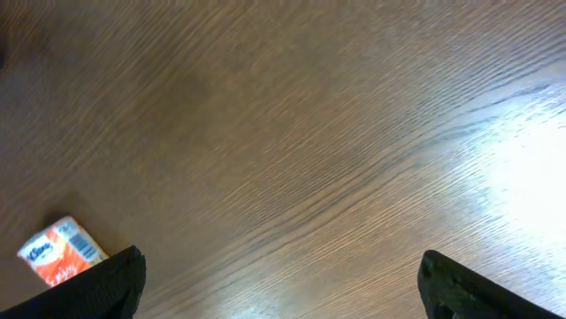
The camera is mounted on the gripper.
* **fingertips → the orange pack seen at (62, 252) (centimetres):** 27.3
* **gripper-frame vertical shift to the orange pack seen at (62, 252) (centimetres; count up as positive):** -11.9
